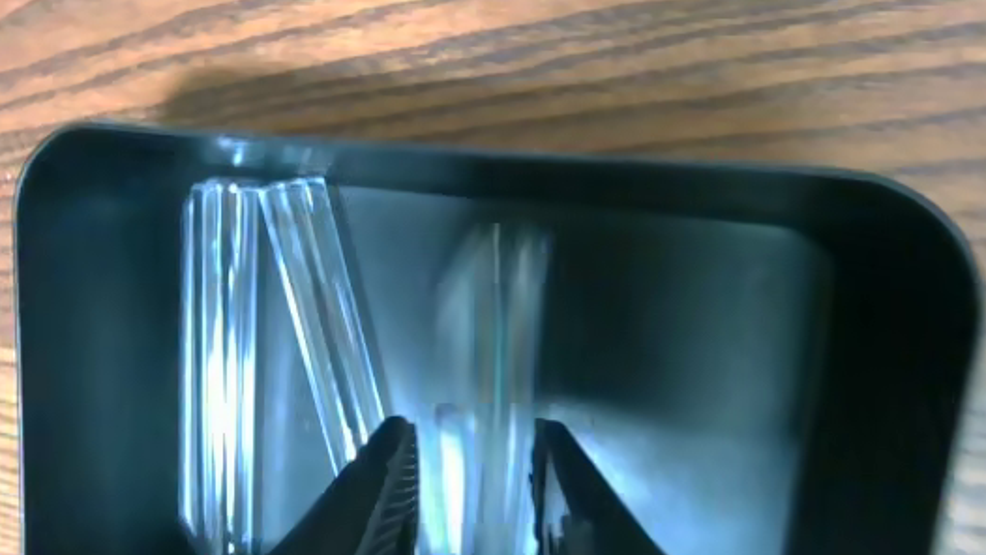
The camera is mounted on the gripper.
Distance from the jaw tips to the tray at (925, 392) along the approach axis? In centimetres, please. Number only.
1.2
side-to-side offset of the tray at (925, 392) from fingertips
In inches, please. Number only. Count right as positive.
+3.1
